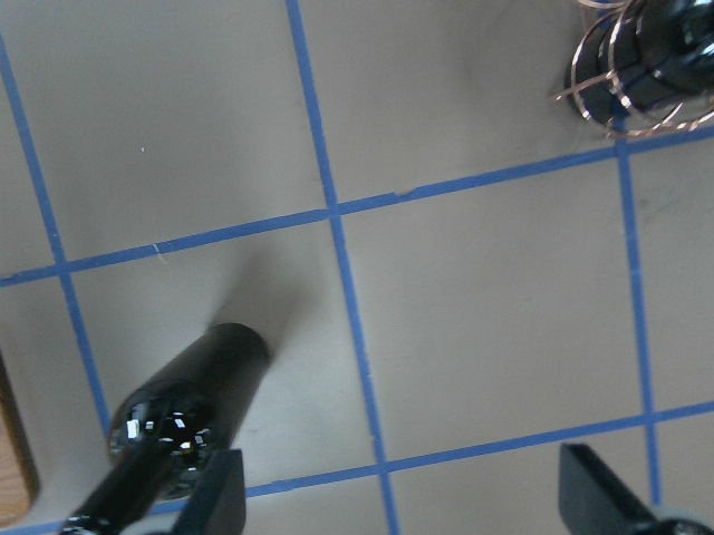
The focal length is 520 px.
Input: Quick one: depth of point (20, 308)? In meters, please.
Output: 0.451 m.
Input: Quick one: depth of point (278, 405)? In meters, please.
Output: 0.462 m.
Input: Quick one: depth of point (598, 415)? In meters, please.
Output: 0.461 m.
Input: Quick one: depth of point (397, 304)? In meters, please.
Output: 0.446 m.
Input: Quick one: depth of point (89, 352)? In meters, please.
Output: 0.457 m.
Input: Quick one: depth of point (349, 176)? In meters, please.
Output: 0.430 m.
